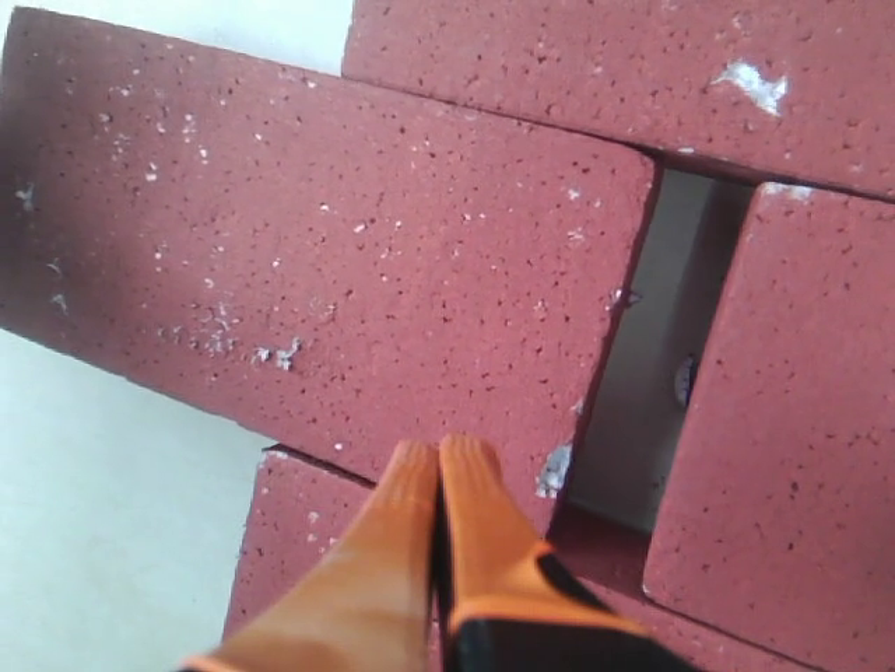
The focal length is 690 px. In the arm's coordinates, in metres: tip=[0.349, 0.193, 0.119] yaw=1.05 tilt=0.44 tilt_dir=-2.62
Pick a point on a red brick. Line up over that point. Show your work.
Red brick: pixel (442, 251)
Going straight down, the gripper lands at: (550, 380)
Offset right in the picture: about -0.035 m
Offset up in the picture: about 0.035 m
Picture right, in the arm's axes = (cos(yaw), sin(yaw)) = (cos(1.05), sin(1.05)) = (0.498, 0.867)
Picture up, in the arm's axes = (-sin(yaw), cos(yaw)) = (-0.867, 0.498)
Move = offset right * picture right + offset up * picture up = -0.035 * (0.498, 0.867) + 0.035 * (-0.867, 0.498) = (-0.048, -0.013) m
New position = tip + move = (0.349, 0.193) + (-0.048, -0.013) = (0.301, 0.180) m
Distance to move = sqrt((-0.048)^2 + (-0.013)^2) = 0.050 m
Already lined up (within 0.02 m)? 0.050 >= 0.02, so no
